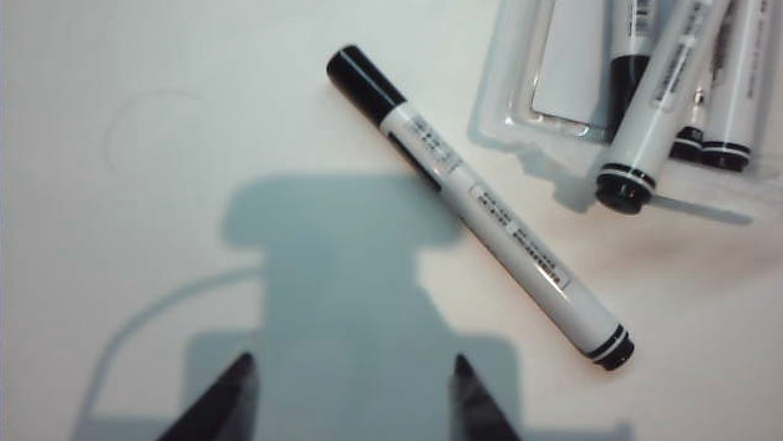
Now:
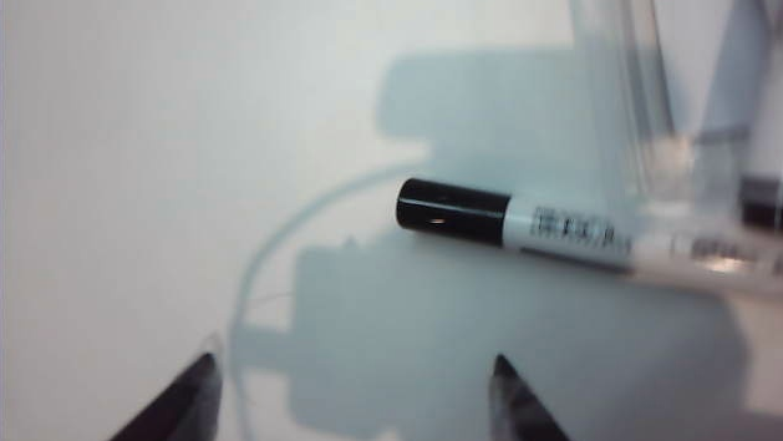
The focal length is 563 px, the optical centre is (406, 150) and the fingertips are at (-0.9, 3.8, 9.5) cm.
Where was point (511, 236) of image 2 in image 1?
[390, 120]
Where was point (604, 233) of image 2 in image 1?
[444, 154]
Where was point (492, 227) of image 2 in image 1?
[381, 106]
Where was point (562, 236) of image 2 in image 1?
[420, 140]
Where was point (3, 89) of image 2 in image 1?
out of view
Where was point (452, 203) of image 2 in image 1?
[369, 76]
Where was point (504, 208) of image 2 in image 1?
[398, 102]
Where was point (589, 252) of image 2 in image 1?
[428, 161]
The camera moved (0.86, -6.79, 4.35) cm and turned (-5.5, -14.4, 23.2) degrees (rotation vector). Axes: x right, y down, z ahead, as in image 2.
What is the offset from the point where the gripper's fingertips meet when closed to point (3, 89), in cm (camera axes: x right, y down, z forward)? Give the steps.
Same point in image 1: out of view, so can't triangulate
Depth ≈ 23.9 cm
Right of the camera = (x − centre x) × depth / focal length = (3 − 406) × 23.9 / 563 = -17.1 cm
Down from the camera = (y − centre y) × depth / focal length = (89 − 150) × 23.9 / 563 = -2.6 cm
From the fingertips = (right, down, depth) − fingertips = (-17.1, -2.6, 23.9) − (-0.9, 3.8, 9.5) = (-16.2, -6.4, 14.4) cm
Between the fingers? no
